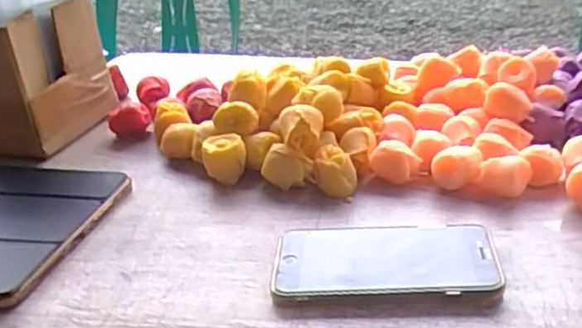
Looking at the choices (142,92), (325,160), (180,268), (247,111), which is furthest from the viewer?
(142,92)

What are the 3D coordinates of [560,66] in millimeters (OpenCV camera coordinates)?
(313, -114, 731)

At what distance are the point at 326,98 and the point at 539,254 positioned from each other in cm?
23.5

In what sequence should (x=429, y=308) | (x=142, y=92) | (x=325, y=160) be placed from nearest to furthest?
(x=429, y=308), (x=325, y=160), (x=142, y=92)

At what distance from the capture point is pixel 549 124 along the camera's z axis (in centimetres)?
61.8

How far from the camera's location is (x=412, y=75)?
2.395 ft

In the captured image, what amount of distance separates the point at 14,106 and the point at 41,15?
0.302ft

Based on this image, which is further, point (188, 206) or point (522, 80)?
point (522, 80)

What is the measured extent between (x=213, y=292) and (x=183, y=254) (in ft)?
0.176

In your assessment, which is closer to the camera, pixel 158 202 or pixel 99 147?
pixel 158 202

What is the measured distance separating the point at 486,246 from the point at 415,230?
5.5 centimetres

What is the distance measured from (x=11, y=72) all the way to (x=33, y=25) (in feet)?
0.189

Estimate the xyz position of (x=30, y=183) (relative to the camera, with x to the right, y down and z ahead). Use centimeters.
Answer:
(-23.3, 1.8, 60.5)

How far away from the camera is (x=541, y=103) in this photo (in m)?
0.632

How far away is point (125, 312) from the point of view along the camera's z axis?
1.462 ft

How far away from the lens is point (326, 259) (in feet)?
1.508

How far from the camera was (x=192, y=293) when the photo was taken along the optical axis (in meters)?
0.454

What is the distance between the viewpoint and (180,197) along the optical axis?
57.9 centimetres

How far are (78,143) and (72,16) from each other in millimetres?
134

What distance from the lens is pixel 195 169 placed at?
607 millimetres

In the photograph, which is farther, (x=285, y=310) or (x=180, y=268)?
(x=180, y=268)

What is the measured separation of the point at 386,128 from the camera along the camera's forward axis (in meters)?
0.596

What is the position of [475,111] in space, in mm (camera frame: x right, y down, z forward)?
(181, -52, 620)
